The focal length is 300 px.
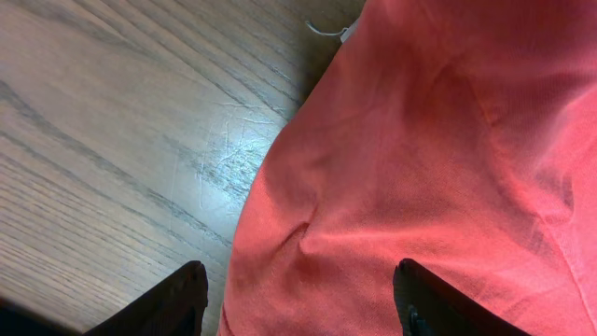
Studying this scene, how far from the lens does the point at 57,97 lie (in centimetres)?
15.7

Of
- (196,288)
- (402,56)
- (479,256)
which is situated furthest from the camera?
(479,256)

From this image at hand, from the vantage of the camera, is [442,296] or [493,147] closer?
[442,296]

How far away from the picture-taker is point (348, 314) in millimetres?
178

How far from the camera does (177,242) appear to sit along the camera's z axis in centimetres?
18.0

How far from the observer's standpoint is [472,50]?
133 millimetres

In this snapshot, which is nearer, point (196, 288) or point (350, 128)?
point (196, 288)

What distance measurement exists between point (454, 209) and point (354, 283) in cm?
6.8

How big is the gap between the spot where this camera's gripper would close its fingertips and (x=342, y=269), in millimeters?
82

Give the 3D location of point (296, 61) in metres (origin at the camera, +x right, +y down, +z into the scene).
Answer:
(-0.002, -0.051, 0.143)

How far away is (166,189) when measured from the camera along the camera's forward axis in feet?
0.556

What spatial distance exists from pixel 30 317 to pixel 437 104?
0.295 metres

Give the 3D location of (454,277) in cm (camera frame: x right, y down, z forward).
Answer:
(8.6, 6.0, 16.7)

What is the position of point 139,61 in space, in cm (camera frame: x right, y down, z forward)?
(-7.9, -5.3, 14.8)

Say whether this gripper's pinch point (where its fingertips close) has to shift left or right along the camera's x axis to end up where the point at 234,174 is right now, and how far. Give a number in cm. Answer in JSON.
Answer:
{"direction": "left", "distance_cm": 3.4}

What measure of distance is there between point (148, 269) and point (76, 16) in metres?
0.144

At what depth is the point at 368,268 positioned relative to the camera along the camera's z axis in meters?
0.169

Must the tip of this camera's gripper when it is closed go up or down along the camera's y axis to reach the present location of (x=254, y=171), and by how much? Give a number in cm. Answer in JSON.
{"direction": "up", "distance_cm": 3.2}

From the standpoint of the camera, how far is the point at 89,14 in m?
0.143

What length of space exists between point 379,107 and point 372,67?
0.061 ft

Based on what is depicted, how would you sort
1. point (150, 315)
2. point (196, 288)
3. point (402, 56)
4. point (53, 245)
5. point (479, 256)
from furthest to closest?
point (53, 245)
point (479, 256)
point (402, 56)
point (196, 288)
point (150, 315)

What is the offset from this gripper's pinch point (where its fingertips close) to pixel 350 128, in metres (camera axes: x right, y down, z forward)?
(0.025, -0.053, 0.053)

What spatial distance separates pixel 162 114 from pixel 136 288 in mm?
118

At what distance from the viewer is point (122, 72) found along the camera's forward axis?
0.493ft

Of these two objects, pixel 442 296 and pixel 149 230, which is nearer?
pixel 442 296

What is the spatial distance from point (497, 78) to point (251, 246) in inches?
5.91

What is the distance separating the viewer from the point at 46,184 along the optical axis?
17.5 centimetres
